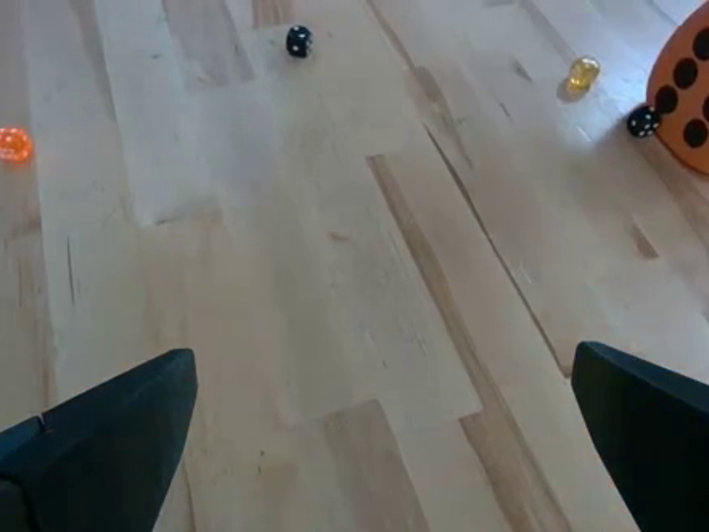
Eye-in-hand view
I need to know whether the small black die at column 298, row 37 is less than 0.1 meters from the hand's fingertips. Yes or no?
no

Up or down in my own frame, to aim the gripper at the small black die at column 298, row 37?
up

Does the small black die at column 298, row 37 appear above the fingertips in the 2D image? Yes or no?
yes

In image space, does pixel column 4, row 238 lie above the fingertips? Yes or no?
yes

